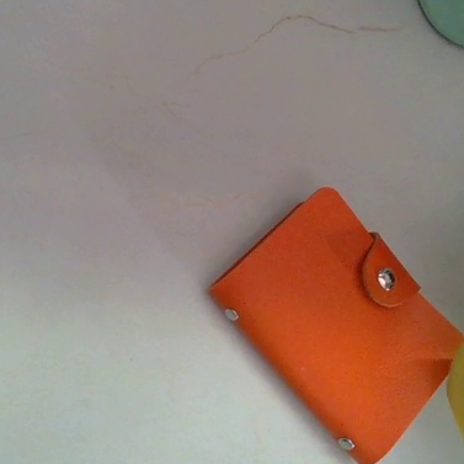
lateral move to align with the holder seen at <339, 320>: Right: 5.9 cm
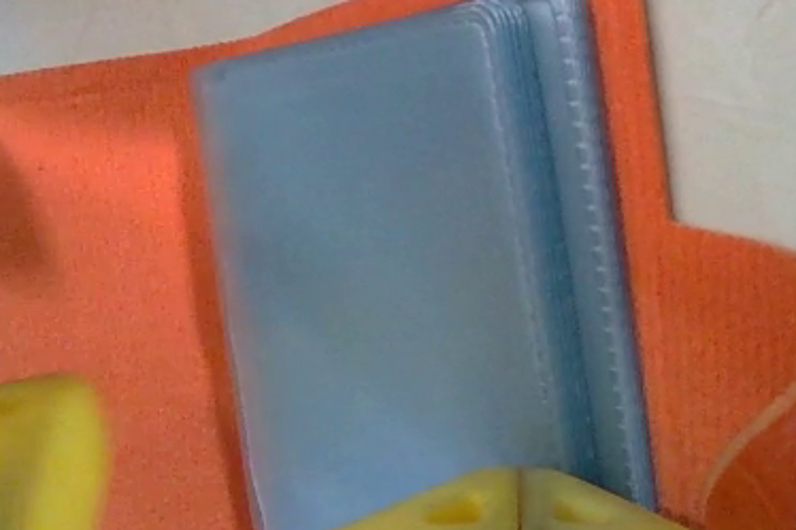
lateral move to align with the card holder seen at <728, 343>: Right: 1.9 cm
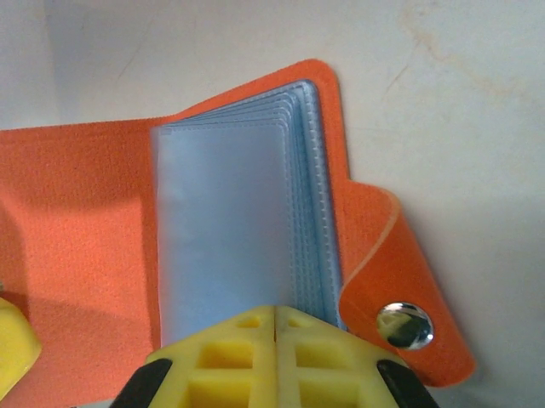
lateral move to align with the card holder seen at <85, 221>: Left: 7.3 cm
